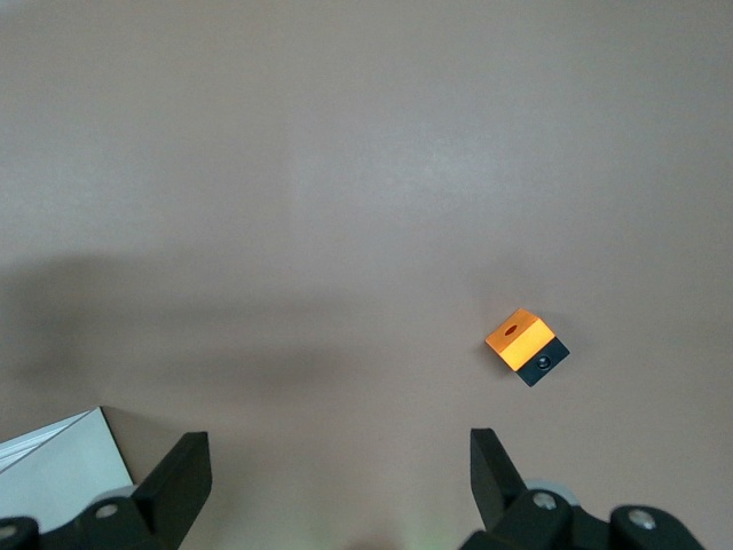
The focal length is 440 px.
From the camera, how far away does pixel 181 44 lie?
1.966ft

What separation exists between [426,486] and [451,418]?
117 mm

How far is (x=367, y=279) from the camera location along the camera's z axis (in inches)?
25.26

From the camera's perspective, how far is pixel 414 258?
2.093 feet

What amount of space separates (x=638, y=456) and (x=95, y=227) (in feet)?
2.892

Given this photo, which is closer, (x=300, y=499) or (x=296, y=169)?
(x=296, y=169)

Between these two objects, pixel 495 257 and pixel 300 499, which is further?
pixel 300 499

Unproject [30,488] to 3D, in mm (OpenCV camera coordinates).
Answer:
(-387, 242, 503)

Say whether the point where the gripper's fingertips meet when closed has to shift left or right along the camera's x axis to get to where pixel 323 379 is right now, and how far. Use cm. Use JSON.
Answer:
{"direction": "left", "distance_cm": 5.7}

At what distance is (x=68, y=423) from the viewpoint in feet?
2.026

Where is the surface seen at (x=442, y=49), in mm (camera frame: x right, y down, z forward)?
(100, -309, 600)

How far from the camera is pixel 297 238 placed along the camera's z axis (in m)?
0.634

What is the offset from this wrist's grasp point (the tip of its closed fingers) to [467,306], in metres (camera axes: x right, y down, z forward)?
(0.154, -0.016, 0.483)

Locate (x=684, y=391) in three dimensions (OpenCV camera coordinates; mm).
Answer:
(477, 173, 664)

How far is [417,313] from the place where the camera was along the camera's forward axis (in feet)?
2.127

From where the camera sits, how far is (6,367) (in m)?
0.653

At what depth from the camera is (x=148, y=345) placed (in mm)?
651

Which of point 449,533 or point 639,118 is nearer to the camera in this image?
point 639,118

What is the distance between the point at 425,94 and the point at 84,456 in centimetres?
67.8

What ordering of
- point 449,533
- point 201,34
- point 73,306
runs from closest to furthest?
point 201,34, point 73,306, point 449,533

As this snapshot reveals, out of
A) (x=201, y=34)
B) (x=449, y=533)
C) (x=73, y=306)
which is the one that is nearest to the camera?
(x=201, y=34)

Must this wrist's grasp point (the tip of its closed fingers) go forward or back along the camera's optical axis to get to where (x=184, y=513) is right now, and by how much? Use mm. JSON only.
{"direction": "back", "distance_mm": 31}

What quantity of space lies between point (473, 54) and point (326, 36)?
20.1 centimetres

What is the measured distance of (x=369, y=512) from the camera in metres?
0.690

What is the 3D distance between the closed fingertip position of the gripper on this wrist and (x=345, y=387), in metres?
0.511

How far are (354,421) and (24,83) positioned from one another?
2.187 ft

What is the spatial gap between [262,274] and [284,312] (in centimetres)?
6.3
